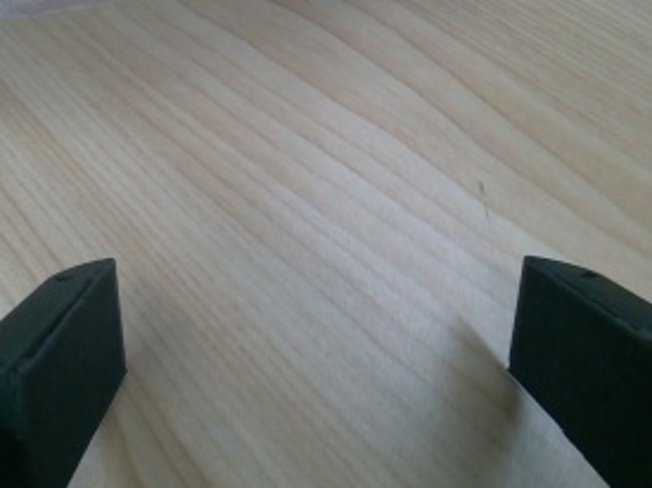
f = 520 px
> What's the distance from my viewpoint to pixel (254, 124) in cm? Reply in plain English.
Pixel (254, 124) sits about 13.0 cm away.
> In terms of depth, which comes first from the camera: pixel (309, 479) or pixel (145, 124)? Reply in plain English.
Closer: pixel (309, 479)
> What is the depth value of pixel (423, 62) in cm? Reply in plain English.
Looks like 14.7 cm.
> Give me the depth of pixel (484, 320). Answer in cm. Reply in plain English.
I'd say 11.3 cm.
